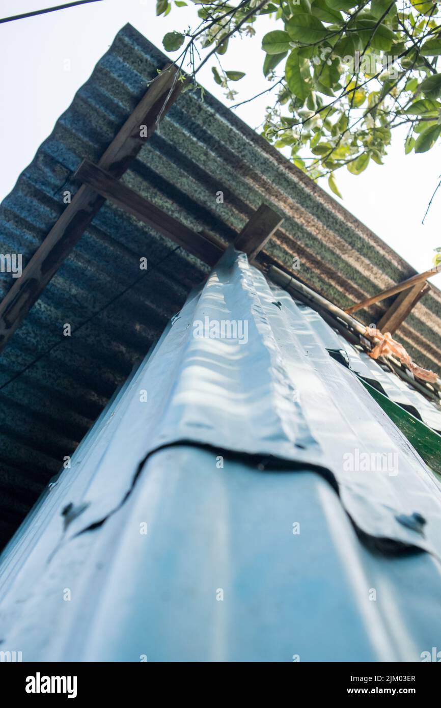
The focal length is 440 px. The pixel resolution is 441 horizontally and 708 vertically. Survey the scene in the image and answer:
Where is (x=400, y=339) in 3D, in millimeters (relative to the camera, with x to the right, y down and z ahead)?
(1297, -105, 3178)

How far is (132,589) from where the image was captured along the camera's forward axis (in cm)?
48

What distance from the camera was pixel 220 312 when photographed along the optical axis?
1480 millimetres

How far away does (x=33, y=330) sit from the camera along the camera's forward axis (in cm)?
257

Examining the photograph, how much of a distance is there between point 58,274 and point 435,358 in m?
2.67

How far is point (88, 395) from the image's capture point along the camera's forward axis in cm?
277

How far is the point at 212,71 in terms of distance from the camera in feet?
6.05

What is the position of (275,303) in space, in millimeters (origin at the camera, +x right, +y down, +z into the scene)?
(240, -220, 1913)

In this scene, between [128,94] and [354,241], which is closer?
[128,94]

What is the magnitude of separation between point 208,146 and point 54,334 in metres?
1.38

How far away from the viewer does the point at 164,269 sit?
2.60 m

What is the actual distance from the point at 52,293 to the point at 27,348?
37 cm

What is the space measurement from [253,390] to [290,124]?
5.47 ft

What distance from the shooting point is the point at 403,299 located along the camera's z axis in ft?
9.66

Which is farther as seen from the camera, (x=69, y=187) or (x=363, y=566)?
(x=69, y=187)

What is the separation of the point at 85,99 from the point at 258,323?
5.16ft

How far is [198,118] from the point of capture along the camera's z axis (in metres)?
2.23

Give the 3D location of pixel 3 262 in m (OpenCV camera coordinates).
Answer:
(-1.12, -0.47, 2.29)

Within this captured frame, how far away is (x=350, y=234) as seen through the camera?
2656 millimetres

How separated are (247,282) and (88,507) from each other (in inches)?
49.3
